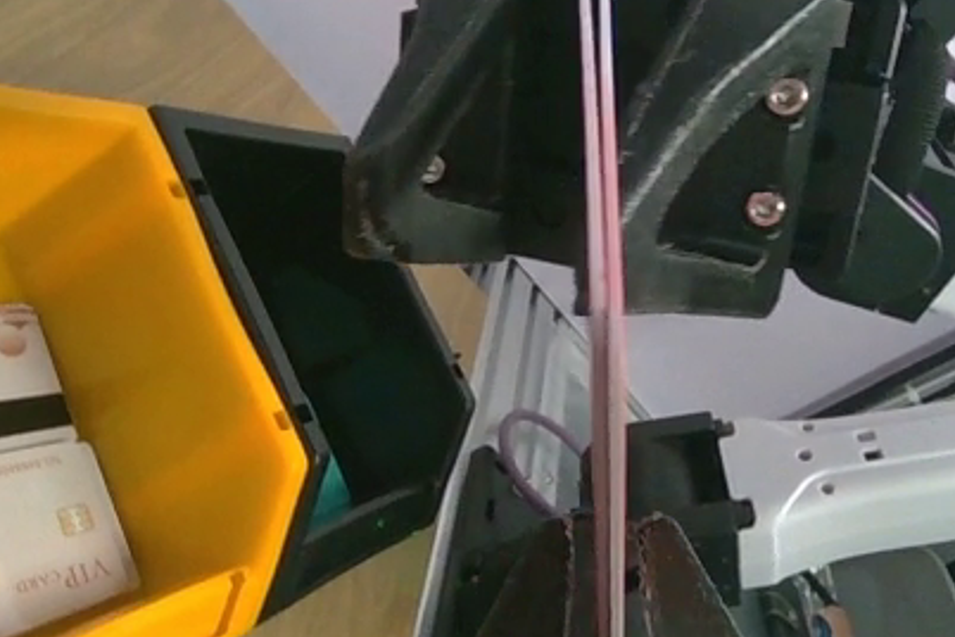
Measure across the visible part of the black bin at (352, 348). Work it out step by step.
Actual size ≈ 17.9 cm
Edges: (284, 130), (378, 550)
Size in pixels = √((378 − 284)² + (550 − 130)²) = 430 px
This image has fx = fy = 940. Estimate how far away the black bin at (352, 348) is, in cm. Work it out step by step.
Depth = focal length × actual size ÷ size in pixels = 940 × 17.9 ÷ 430 = 39.1 cm
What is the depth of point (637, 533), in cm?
8.7
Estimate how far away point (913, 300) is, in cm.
29.9
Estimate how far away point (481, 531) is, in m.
0.500
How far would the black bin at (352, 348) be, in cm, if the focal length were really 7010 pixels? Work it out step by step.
Depth = focal length × actual size ÷ size in pixels = 7010 × 17.9 ÷ 430 = 291.8 cm
